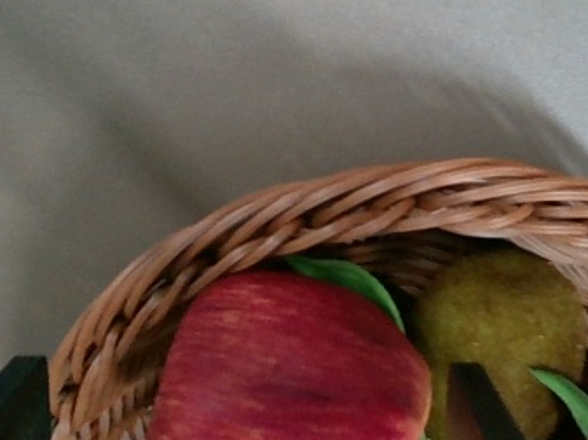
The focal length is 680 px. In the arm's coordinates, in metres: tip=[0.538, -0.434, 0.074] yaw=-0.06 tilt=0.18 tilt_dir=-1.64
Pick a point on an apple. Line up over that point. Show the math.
Apple: pixel (292, 400)
Where the gripper would land: (249, 401)
Gap right in the image ≈ 0.011 m
Gap up in the image ≈ 0.004 m
Image right, in the arm's axes = (cos(yaw), sin(yaw)) = (cos(-0.06), sin(-0.06)) = (0.998, -0.060)
Image up, in the arm's axes = (-sin(yaw), cos(yaw)) = (0.060, 0.998)
Move = gap right × image right + gap up × image up = 0.011 × (0.998, -0.060) + 0.004 × (0.060, 0.998) = (0.011, 0.003) m
Goal = tip + move = (0.538, -0.434) + (0.011, 0.003) = (0.549, -0.431) m
Distance to move = √(0.011² + 0.003²) = 0.011 m
Lined up before the move (within 0.02 m)? 0.011 < 0.02, so yes
